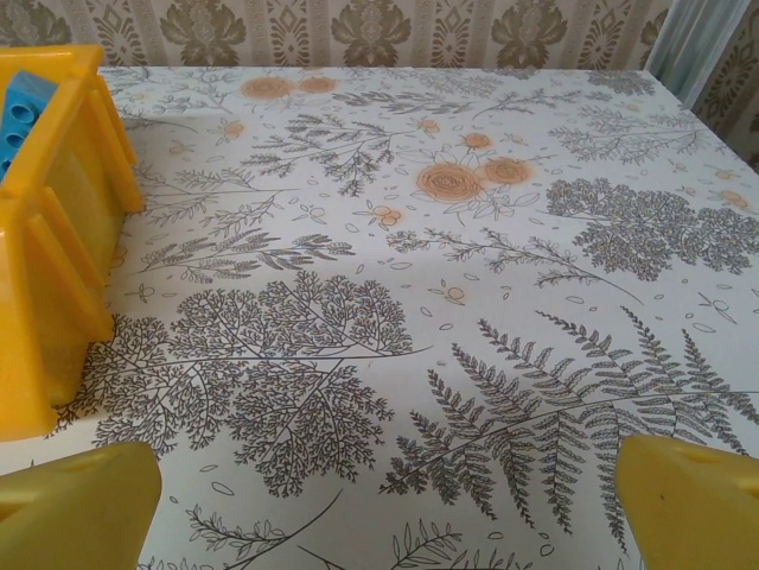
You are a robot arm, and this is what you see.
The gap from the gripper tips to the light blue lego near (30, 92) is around 9.2 inches.
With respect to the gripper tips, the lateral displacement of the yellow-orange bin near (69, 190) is 4.9 inches to the left.
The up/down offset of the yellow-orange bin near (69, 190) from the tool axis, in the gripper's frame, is 1.1 inches up.
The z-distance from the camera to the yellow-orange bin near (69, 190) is 7.2 inches.
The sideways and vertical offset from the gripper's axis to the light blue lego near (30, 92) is 6.3 inches to the left and 2.5 inches up.
